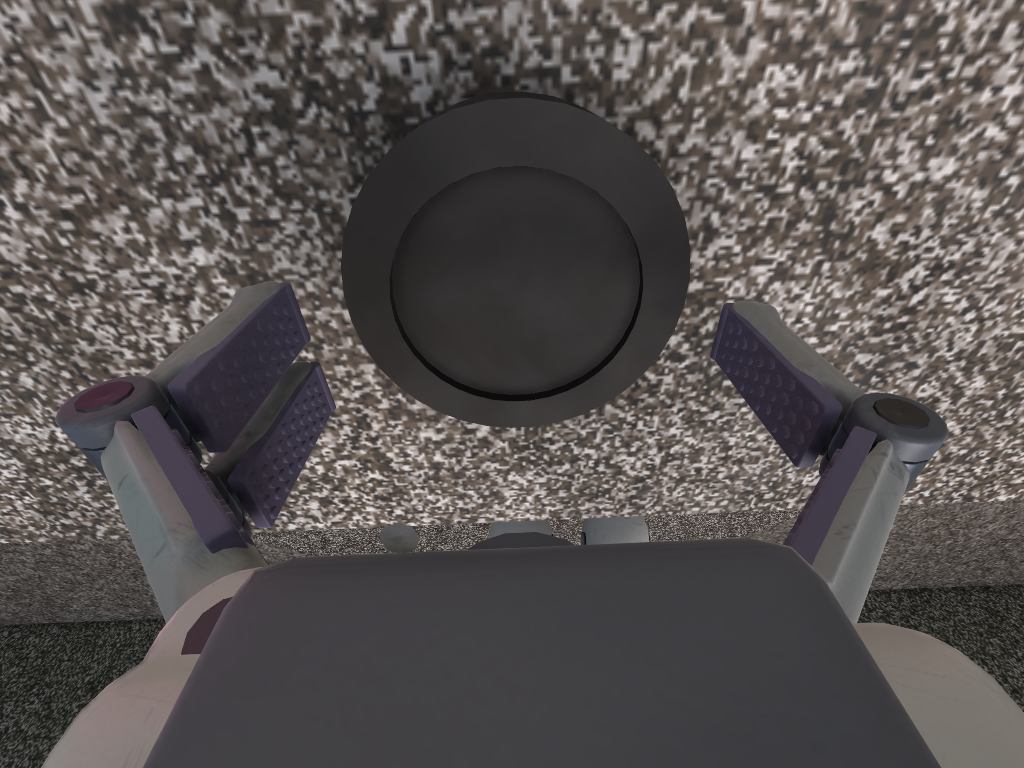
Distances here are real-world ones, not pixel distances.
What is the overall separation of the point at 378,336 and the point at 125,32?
106 millimetres

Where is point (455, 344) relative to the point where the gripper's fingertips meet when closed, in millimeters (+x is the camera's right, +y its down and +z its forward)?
(-21, 0, 21)

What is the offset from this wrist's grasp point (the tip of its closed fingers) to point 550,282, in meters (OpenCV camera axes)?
(0.011, -0.019, 0.007)

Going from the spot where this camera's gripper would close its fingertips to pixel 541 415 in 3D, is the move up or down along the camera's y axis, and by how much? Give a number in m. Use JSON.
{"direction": "down", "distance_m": 0.026}

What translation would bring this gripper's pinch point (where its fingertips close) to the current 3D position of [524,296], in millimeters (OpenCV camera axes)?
(3, -15, 10)

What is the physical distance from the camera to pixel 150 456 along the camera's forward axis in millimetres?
67

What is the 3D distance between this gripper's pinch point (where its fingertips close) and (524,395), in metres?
0.038

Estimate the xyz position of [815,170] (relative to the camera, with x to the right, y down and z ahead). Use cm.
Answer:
(10.1, -7.1, 14.5)

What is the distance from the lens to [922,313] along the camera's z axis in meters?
0.178

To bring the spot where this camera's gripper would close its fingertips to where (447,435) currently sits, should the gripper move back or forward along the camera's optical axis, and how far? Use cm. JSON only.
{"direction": "forward", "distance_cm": 8.1}

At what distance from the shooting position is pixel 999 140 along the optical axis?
14.1 cm

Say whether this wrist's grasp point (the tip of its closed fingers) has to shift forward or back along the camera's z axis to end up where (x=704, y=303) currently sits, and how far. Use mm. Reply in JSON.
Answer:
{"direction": "forward", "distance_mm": 41}

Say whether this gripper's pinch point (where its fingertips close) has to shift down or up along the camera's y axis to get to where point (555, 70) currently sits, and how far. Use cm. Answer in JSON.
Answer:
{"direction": "up", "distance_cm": 7.8}

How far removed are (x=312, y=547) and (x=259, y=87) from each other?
1.777 meters

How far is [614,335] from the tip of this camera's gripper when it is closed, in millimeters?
40

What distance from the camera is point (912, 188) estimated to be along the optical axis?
0.149 meters

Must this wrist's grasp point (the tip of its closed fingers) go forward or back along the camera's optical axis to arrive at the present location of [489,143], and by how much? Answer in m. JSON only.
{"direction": "back", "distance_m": 0.019}

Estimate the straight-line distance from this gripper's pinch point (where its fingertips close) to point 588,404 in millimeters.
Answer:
49

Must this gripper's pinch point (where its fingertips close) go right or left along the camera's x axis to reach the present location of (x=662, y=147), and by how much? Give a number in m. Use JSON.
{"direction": "right", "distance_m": 0.048}

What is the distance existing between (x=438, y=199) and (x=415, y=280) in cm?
2.6
